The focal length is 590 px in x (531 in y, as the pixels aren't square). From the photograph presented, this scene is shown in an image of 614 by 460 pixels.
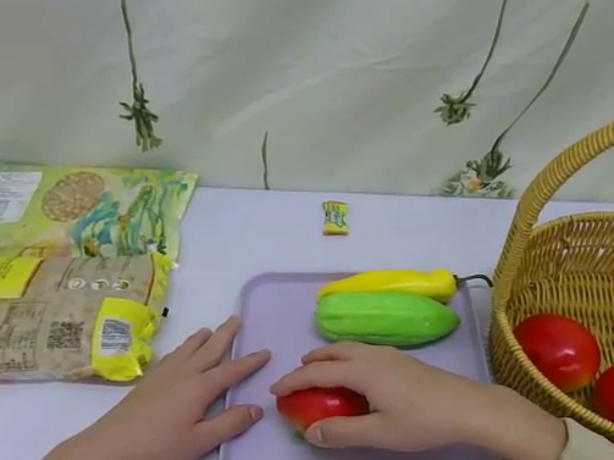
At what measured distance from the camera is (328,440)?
38.8cm

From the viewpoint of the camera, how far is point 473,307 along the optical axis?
531 mm

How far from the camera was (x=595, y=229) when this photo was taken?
527 mm

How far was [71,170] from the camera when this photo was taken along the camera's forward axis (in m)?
0.663

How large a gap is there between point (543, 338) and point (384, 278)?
0.155m

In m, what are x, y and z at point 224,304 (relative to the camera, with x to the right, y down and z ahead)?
(-0.075, 0.076, 0.549)

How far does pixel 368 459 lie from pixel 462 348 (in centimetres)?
14.3

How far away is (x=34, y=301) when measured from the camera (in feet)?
1.693

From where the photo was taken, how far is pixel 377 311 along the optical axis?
1.598ft

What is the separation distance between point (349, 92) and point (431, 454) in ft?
1.195

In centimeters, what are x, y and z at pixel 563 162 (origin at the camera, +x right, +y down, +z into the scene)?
(15.2, -4.5, 34.3)

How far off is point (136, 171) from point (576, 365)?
47.9cm

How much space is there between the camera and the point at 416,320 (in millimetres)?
484

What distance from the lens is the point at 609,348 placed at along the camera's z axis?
0.496 meters

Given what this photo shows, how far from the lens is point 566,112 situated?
1.836ft

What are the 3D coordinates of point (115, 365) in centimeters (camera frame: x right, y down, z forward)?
(-15.0, 12.0, 47.8)
